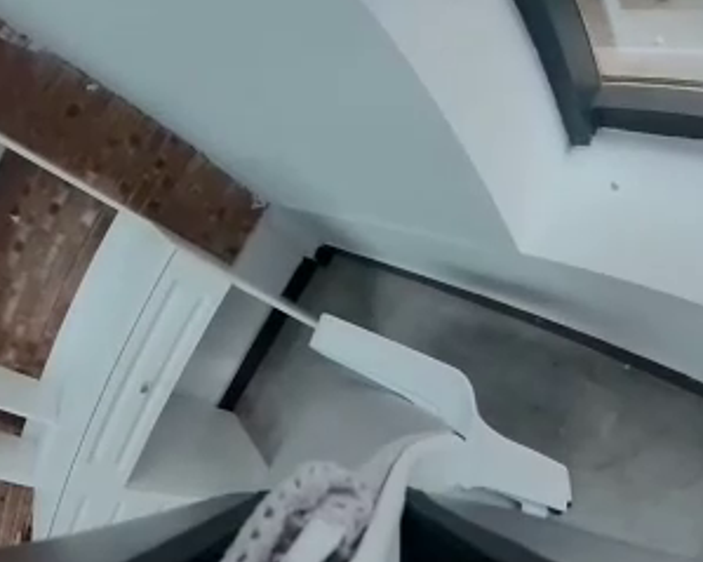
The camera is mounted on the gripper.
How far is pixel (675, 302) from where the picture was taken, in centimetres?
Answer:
approximately 39.0cm
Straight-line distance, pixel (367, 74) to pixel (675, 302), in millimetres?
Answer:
approximately 493mm
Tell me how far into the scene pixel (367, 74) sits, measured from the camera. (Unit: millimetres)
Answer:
approximately 389mm
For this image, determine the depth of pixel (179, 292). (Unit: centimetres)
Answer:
approximately 69.4cm
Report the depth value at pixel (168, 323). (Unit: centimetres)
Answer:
approximately 69.1cm
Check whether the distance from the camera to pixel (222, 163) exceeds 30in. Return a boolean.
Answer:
true
